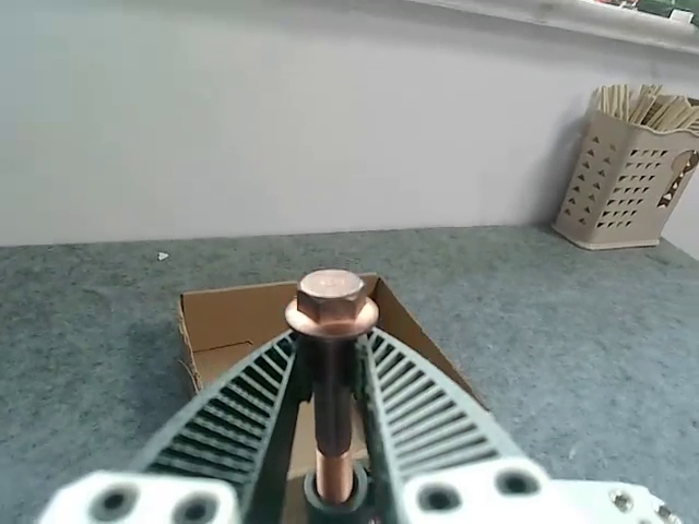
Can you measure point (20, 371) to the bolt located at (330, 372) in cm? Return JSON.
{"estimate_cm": 29.8}
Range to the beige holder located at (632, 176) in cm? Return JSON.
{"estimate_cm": 58.5}
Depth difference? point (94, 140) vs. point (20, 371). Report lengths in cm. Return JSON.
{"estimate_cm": 9.9}
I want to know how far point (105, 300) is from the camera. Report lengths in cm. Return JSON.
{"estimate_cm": 39.3}
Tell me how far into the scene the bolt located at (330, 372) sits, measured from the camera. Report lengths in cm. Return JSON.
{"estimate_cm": 11.2}
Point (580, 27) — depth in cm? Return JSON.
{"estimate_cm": 51.7}
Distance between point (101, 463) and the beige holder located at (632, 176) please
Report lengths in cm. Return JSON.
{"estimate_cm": 60.4}
